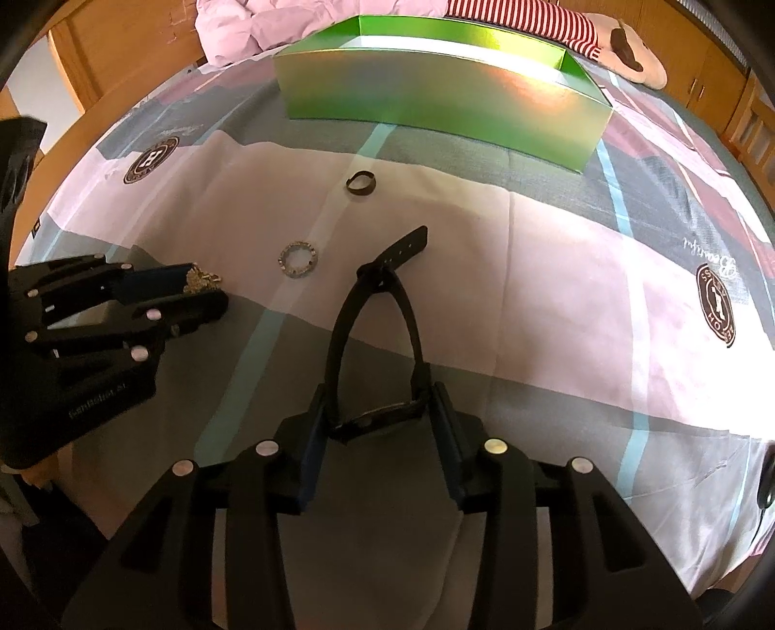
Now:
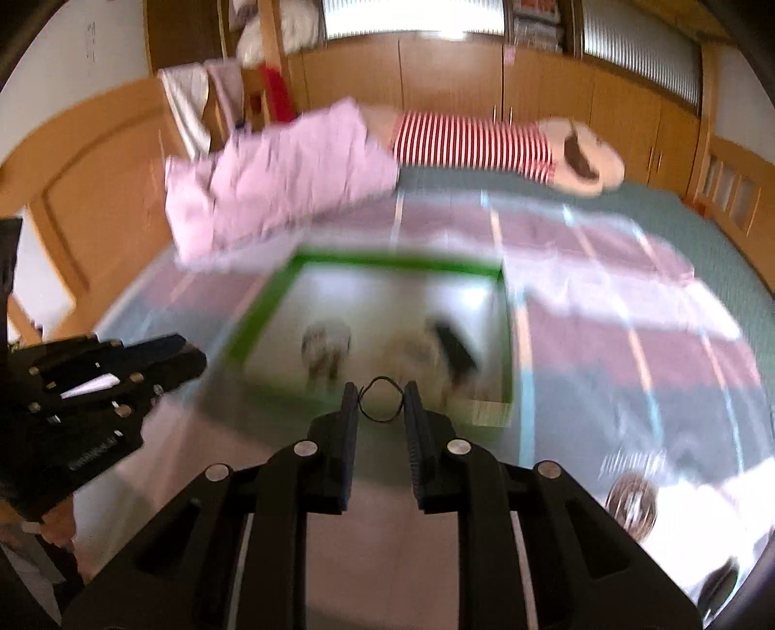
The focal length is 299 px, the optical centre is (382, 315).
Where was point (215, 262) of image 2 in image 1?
[249, 59]
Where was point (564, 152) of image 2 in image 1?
[610, 39]
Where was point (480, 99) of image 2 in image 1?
out of view
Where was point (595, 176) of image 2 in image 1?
[638, 67]
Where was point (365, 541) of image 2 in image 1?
[455, 235]
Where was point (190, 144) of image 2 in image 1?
out of view
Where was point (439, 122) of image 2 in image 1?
out of view
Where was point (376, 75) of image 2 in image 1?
out of view
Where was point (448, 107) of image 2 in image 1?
out of view
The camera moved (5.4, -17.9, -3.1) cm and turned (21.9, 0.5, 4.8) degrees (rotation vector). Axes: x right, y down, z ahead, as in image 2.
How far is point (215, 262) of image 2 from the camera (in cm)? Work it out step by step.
Same point in image 1: (249, 59)
Lens distortion: too large to triangulate
Depth by eye ~ 53.5 cm
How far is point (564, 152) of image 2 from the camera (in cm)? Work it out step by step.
Same point in image 1: (610, 39)
Lens distortion: too large to triangulate
Depth by eye ~ 69.1 cm
